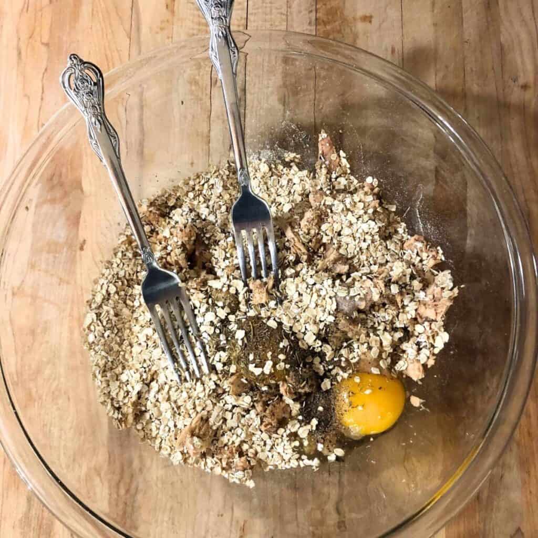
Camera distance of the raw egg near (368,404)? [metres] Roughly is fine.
0.44 metres
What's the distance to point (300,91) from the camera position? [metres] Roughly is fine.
0.49 metres
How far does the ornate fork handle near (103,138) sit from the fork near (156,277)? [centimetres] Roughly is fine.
8 centimetres
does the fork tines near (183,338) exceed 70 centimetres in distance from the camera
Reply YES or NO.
NO
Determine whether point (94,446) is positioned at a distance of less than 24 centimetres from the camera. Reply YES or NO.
NO
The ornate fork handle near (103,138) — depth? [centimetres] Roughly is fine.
42 centimetres
